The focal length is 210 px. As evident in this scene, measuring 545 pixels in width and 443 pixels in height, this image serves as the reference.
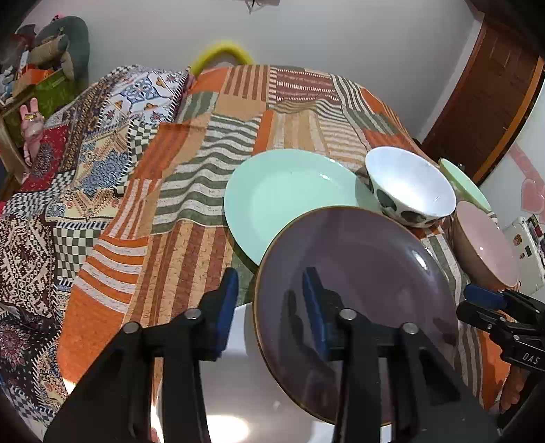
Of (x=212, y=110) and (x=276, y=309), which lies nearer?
(x=276, y=309)

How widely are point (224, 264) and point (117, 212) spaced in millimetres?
222

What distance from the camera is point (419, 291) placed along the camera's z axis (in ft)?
0.564

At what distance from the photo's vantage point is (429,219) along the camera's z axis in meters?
0.200

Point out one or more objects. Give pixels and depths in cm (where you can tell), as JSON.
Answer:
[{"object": "purple plate", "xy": [362, 282], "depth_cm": 17.1}, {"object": "white plate", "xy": [243, 386], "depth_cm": 12.3}, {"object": "mint plate", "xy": [288, 200], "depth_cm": 24.0}, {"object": "wooden door", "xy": [487, 109]}, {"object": "striped patchwork bedspread", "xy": [187, 188], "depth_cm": 23.8}]

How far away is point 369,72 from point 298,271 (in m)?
1.772

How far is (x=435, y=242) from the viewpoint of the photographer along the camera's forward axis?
0.213m

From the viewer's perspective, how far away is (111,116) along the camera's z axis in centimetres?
34.4

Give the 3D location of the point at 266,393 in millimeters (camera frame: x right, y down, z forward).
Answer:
(-5, 128, 121)

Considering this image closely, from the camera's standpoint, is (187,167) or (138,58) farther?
(138,58)

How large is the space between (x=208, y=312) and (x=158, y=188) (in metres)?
0.234

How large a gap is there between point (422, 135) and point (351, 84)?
1.988 m

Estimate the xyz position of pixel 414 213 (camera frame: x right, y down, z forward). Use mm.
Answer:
(159, -8, 202)

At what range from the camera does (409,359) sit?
0.163ft

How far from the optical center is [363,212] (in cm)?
19.4

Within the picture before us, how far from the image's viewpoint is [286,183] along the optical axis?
0.255m

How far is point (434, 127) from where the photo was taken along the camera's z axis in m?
1.649

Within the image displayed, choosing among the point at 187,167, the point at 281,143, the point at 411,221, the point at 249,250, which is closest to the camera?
the point at 249,250
